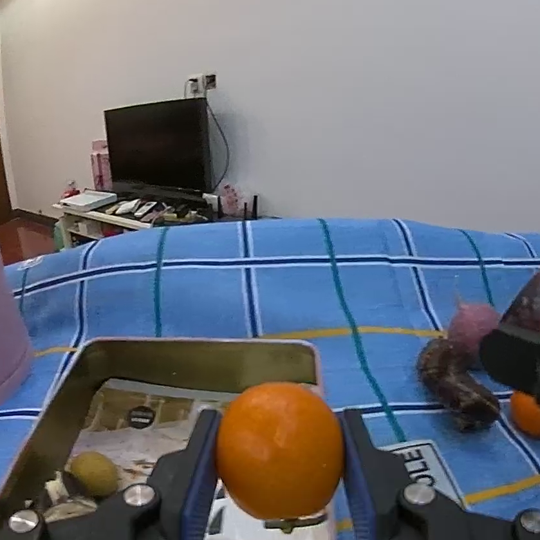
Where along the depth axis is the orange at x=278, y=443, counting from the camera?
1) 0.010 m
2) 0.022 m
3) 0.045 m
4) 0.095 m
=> 4)
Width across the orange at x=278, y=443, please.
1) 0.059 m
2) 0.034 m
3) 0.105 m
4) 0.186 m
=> 2)
